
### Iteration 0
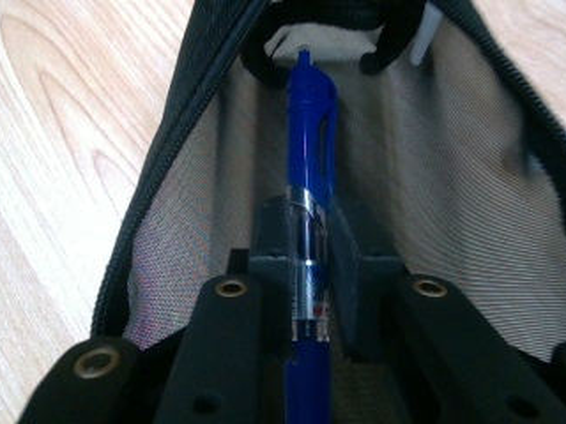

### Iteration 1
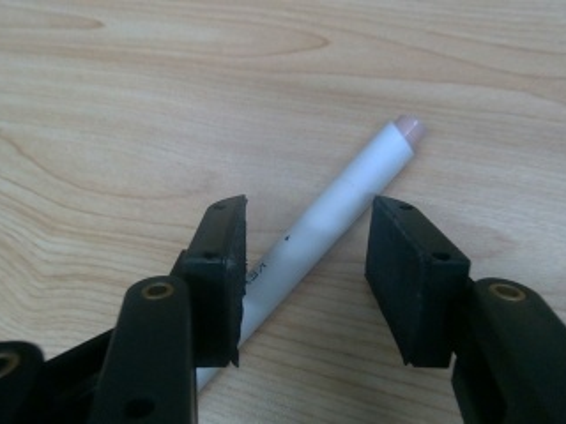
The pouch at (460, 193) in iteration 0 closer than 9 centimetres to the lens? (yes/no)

no

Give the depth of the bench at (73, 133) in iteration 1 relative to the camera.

Roughly 14.6 centimetres from the viewpoint.

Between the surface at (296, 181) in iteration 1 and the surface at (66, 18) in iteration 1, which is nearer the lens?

the surface at (296, 181) in iteration 1

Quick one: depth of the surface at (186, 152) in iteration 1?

Somewhere near 13.6 centimetres.

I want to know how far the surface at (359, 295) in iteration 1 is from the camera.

Depth: 11.3 centimetres.

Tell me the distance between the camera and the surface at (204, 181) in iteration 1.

13.1 centimetres, roughly.

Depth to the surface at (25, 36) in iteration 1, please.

Close to 16.7 centimetres.

